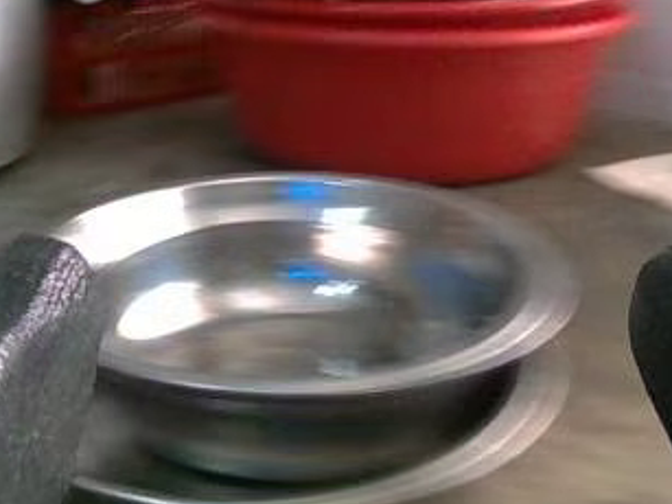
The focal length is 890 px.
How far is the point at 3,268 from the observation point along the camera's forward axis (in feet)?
0.274

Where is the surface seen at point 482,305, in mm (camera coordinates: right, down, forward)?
(44, 16, 272)

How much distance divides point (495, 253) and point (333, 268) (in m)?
0.060

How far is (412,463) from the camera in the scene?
0.740ft

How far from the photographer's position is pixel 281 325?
0.310m

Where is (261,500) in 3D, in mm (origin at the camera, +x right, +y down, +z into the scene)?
(-19, 62, 224)

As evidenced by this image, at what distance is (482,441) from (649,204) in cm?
30.1

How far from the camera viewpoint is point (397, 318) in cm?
29.6

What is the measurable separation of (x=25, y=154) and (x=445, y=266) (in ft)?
1.144

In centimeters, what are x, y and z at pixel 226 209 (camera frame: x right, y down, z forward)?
(-4.0, -1.6, 32.2)

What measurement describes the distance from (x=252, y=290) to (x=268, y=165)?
236 millimetres

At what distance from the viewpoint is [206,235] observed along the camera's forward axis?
1.040 ft

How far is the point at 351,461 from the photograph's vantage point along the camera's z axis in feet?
0.713

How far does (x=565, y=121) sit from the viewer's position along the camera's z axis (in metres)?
0.525

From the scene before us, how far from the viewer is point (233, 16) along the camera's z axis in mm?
481

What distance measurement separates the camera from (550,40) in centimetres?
46.0
